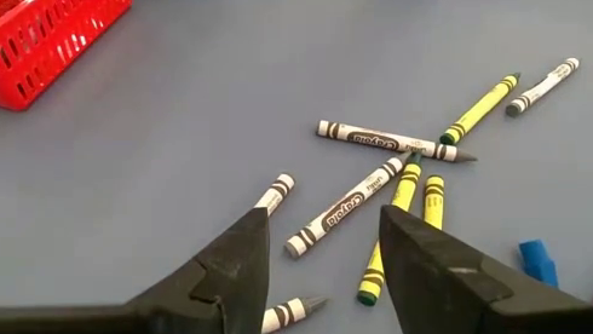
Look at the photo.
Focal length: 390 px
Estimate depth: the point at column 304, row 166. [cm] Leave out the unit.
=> 21.6
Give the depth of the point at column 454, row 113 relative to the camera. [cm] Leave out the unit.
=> 24.9
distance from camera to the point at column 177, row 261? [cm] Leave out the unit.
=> 17.8
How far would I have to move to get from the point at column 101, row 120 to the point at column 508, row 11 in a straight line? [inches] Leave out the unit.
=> 12.8
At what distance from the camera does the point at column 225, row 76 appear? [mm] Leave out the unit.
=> 257
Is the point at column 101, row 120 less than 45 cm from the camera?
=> yes
